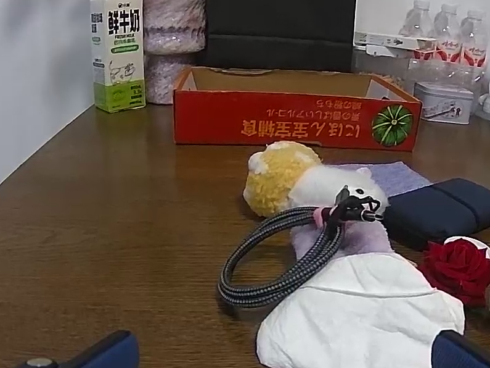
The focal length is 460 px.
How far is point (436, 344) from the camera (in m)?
0.132
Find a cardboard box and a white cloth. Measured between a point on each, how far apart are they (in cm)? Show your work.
Cardboard box: pixel (330, 108), depth ≈ 56.6 cm
White cloth: pixel (361, 326), depth ≈ 24.1 cm
Offset across the image ≈ 19.8 cm
Depth offset = 56.6 - 24.1 = 32.5 cm
Straight-line distance = √(offset across the image² + depth offset²) = √(19.8² + 32.5²) = 38.1 cm
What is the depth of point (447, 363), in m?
0.124
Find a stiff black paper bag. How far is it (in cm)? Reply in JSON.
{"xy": [282, 0], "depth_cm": 71.6}
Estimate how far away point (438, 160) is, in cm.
59.1
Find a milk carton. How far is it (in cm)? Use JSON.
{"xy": [114, 11], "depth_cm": 64.7}
